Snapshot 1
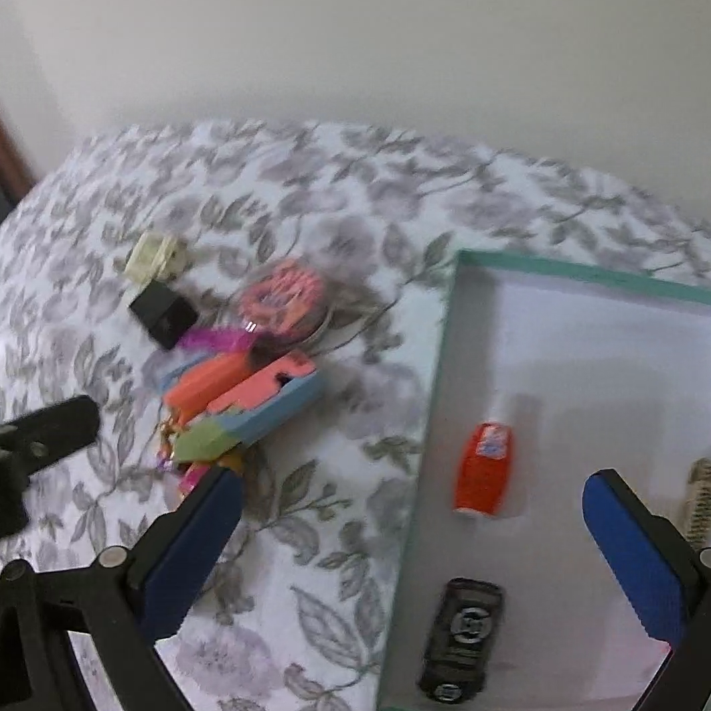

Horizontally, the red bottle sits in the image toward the right.
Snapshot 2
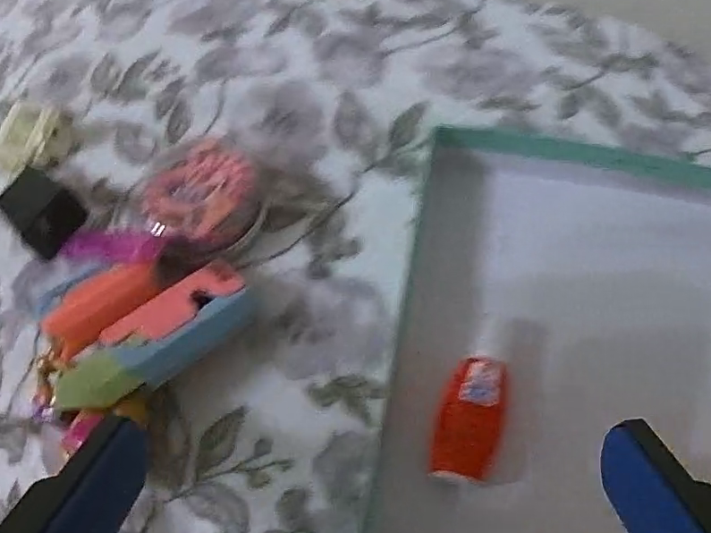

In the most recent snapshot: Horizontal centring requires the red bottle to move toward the left.
